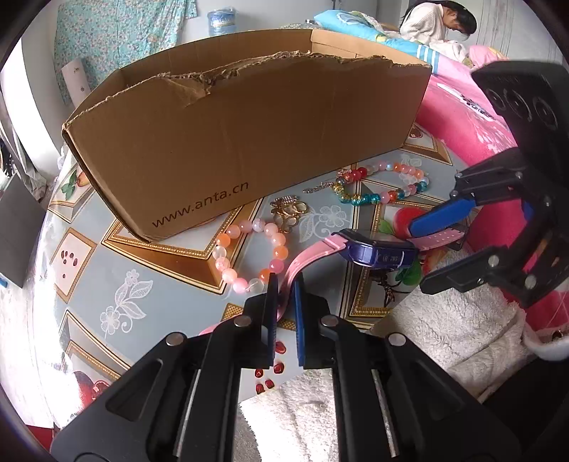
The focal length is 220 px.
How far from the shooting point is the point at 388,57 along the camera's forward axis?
180 mm

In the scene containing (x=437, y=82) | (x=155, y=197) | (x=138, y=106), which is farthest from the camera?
(x=437, y=82)

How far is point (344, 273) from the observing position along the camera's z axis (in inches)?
5.74

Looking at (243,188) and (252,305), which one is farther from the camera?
(243,188)

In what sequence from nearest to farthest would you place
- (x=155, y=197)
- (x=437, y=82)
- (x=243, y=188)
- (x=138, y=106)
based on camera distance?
1. (x=138, y=106)
2. (x=155, y=197)
3. (x=243, y=188)
4. (x=437, y=82)

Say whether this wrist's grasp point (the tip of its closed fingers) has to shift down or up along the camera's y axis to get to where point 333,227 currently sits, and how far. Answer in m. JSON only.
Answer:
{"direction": "up", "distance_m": 0.034}

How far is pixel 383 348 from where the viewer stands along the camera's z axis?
6.7 cm

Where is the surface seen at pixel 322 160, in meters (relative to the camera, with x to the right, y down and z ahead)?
(0.032, -0.057, 0.181)

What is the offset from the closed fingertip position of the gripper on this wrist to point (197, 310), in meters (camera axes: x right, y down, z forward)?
(-0.057, 0.020, -0.003)

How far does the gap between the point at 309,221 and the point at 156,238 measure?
0.122 metres

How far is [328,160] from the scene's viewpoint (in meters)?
0.185

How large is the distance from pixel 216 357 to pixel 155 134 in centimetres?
10.7

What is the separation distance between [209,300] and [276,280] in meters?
0.049

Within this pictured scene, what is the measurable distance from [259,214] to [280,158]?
0.047 meters

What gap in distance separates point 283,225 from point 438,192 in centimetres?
17.7

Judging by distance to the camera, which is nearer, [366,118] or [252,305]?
[252,305]

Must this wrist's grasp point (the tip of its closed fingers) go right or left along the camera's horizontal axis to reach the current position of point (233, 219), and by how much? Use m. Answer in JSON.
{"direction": "left", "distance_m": 0.040}

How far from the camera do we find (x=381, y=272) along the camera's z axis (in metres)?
0.146

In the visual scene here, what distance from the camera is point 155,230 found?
5.62 inches

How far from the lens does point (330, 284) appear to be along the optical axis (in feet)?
0.465

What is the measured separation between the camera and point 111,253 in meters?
0.147

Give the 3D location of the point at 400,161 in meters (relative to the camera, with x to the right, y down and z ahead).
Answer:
(0.132, -0.076, 0.220)

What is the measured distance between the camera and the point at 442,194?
196 mm

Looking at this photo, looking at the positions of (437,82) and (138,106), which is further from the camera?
(437,82)

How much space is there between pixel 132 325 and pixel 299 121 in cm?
18.5

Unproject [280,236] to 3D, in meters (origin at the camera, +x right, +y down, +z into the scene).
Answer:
(-0.003, 0.007, 0.154)

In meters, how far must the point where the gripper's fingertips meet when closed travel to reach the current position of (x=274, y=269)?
0.016
